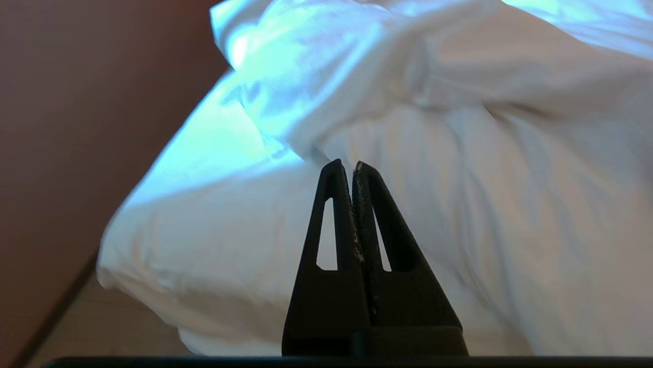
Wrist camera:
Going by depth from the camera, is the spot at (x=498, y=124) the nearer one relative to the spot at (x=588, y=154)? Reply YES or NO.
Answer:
NO
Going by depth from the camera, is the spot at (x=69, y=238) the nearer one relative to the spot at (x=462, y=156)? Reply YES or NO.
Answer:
NO
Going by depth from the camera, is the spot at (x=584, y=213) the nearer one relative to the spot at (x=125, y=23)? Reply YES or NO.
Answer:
YES
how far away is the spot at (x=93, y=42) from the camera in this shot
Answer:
around 1.248 m
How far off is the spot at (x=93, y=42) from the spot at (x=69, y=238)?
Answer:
around 0.743 m
